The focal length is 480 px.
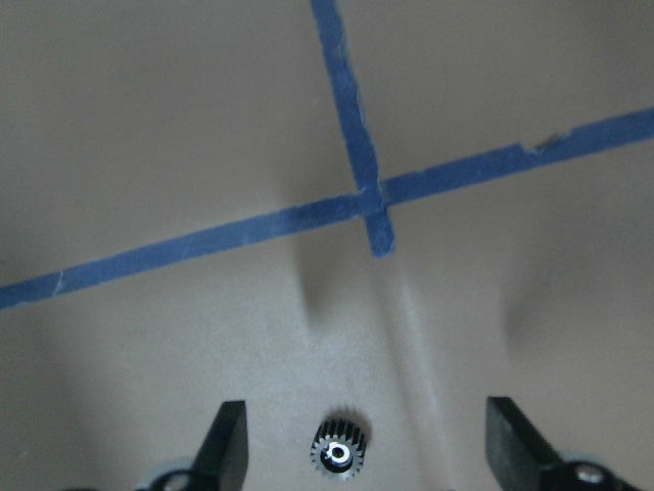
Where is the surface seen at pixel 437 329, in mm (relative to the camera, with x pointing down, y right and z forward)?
(32, 42, 183)

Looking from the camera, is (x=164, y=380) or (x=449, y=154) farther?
(x=164, y=380)

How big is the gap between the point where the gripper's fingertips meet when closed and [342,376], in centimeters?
3.3

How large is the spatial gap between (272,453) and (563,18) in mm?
199

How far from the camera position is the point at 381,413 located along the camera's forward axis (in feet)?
0.63

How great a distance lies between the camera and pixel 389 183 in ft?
0.57

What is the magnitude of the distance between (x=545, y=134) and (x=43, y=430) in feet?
0.82

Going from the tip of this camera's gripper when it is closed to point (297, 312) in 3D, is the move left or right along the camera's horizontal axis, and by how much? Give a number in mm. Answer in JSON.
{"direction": "left", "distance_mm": 24}

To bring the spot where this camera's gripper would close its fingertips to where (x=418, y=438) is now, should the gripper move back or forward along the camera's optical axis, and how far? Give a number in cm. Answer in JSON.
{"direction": "forward", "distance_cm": 3.2}

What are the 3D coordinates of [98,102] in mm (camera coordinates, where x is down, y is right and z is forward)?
(-56, -91, 187)

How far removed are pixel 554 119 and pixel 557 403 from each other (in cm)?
10.6

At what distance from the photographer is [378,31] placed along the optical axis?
0.17 m

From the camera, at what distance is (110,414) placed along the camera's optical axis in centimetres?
21.3

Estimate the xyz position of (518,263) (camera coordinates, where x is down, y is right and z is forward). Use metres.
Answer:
(0.007, 0.069, 0.174)

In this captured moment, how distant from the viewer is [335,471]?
193mm

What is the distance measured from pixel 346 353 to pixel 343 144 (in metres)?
0.08

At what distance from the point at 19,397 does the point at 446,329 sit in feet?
0.64

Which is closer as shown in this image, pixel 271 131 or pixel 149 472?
pixel 271 131

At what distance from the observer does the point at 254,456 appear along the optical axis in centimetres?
20.6

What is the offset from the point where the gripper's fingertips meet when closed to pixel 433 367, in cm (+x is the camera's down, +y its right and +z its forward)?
(-1.0, 2.9, 2.6)

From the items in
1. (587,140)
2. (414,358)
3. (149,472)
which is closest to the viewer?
(587,140)

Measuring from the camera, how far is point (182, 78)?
0.590ft

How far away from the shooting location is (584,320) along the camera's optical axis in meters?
0.17

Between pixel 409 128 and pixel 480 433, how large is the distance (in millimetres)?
122

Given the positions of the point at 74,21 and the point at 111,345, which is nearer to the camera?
the point at 74,21

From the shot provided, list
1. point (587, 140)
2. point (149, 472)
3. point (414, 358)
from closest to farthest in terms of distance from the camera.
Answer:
point (587, 140) → point (414, 358) → point (149, 472)

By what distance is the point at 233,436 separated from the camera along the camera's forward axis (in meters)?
0.13
